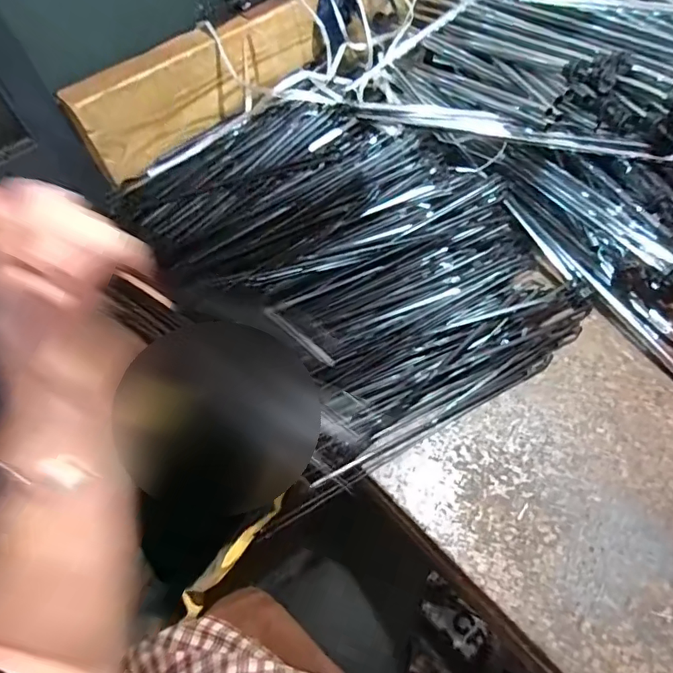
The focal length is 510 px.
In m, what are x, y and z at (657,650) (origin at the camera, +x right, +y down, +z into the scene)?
(0.225, 0.220, 0.328)

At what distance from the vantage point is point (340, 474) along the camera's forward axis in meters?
0.42

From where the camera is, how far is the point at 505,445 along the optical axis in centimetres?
42.2

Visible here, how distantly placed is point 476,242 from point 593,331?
0.14 m

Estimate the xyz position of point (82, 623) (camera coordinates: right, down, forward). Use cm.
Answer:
(-15.8, 18.0, 32.4)

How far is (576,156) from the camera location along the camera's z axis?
0.53 m

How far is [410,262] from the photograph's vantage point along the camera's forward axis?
479 mm

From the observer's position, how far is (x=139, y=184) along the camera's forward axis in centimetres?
58.2

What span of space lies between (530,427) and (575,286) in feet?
0.52

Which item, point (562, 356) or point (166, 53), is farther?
point (166, 53)

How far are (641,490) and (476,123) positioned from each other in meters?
0.38

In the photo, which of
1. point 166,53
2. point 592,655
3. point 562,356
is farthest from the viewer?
point 166,53

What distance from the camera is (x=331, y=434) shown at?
0.43 meters

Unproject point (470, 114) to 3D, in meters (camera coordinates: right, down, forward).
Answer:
(0.138, -0.226, 0.519)

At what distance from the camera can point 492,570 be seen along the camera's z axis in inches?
14.52

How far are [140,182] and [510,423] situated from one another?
18.28 inches

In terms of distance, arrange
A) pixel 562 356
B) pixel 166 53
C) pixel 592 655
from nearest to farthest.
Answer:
pixel 592 655 < pixel 562 356 < pixel 166 53

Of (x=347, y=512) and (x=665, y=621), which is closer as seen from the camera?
(x=665, y=621)

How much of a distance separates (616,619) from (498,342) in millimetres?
235

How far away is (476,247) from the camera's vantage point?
0.48m

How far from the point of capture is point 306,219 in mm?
503

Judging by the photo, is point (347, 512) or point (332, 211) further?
point (347, 512)

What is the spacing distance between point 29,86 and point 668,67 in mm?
851
